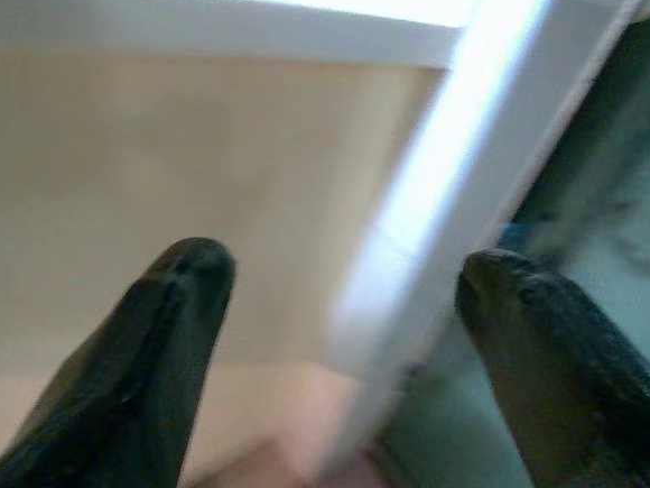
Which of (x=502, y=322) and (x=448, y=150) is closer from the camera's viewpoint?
(x=502, y=322)

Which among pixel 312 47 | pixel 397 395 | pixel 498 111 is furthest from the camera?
pixel 397 395

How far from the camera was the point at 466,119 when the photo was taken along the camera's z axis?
0.441 metres

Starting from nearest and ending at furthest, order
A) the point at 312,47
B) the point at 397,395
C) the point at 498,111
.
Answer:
1. the point at 312,47
2. the point at 498,111
3. the point at 397,395

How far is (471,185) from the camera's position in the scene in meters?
0.504

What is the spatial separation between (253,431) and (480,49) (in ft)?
2.308

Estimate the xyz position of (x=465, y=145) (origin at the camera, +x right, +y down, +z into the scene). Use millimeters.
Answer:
(141, -99, 455)

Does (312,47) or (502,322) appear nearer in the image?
(502,322)

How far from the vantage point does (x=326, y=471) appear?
0.878 metres

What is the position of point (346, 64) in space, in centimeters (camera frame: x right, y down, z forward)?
(1.8, -15.1, 37.9)

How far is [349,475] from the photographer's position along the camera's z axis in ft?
2.950

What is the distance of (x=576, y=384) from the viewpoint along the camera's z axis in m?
0.064

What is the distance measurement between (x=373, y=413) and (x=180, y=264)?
2.622 ft

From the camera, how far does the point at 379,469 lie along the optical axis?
91.0 centimetres

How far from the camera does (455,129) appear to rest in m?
0.451

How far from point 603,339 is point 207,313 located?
2.61 inches

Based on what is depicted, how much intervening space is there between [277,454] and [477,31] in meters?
0.820

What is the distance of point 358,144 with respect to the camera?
18.22 inches

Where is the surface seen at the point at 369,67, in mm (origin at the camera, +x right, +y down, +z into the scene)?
(39, -156, 399)

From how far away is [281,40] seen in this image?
315 mm

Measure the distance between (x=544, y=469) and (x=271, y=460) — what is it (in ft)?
3.028

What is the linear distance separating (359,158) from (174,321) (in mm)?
426

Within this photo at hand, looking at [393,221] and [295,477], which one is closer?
[393,221]
